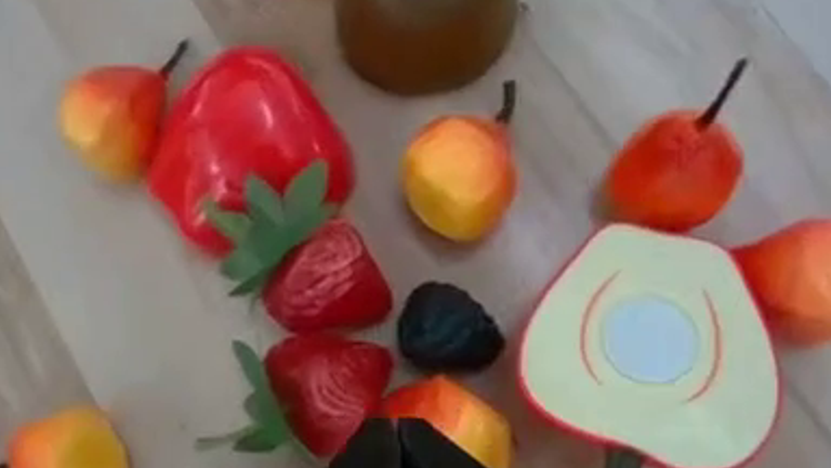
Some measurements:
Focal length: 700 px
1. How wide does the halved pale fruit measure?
Around 5.4cm
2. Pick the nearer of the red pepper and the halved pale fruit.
The halved pale fruit
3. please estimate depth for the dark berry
Around 17.4cm
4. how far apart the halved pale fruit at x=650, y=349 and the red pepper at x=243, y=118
Around 11.6cm
